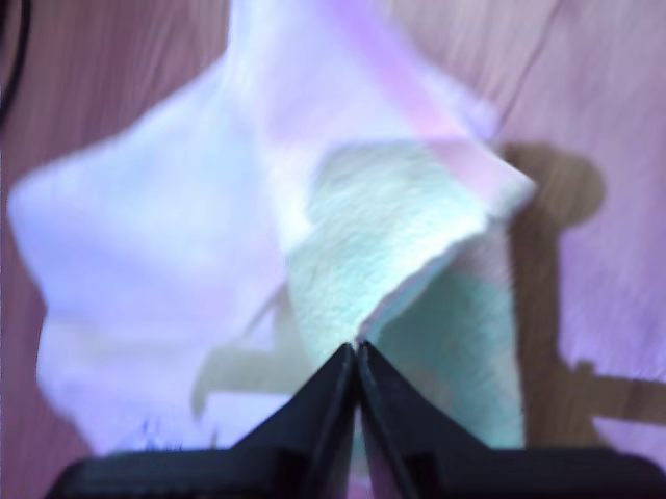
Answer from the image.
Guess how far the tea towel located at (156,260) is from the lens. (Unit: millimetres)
~234mm

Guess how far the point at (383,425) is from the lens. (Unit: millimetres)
~89mm

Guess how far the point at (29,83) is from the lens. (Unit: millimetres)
~295mm

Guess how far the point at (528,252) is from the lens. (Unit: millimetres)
~165mm

